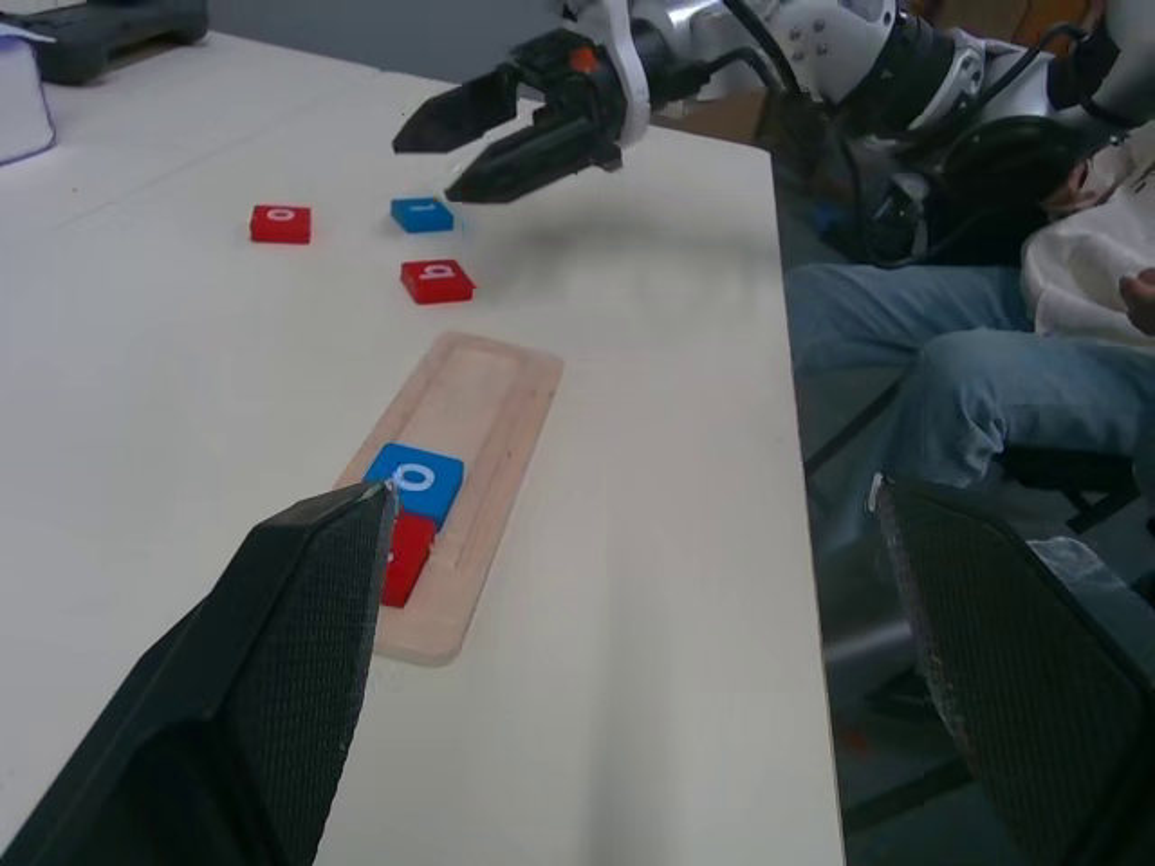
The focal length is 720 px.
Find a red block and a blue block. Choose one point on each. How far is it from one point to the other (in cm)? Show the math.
Red block: pixel (430, 280), depth ≈ 32.7 cm
Blue block: pixel (426, 477), depth ≈ 22.2 cm
Offset in the image plane ≈ 8.7 cm
Depth offset = 32.7 - 22.2 = 10.5 cm
Distance = √(offset in the image plane² + depth offset²) = √(8.7² + 10.5²) = 13.6 cm
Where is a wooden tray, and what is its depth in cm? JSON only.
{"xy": [475, 401], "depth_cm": 27.1}
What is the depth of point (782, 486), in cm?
26.6
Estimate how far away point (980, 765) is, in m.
0.077
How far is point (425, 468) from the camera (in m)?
0.226
